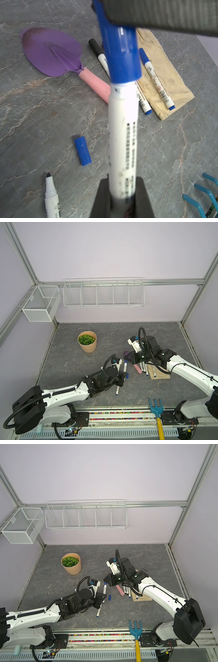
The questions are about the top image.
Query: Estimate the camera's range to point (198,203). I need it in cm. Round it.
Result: Estimated at 24 cm.
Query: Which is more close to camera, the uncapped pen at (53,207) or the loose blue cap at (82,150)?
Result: The uncapped pen is nearer.
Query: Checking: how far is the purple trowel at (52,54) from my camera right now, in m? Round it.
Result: Depth: 0.23 m.
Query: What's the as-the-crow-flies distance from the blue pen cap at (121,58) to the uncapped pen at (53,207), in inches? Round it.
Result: Somewhere around 7 in.
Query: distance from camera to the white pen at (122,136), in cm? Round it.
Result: 7 cm or so.
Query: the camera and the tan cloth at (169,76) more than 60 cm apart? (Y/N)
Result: N.
